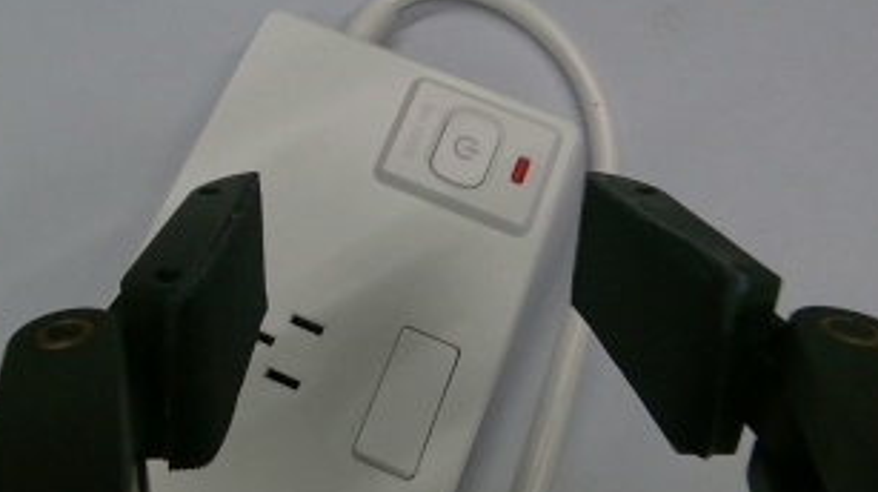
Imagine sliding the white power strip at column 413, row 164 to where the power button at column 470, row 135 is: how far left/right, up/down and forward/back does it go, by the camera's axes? Right: 1.3 centimeters, up: 0.7 centimeters and forward: 0.1 centimeters
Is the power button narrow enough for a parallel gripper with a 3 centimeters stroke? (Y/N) Y
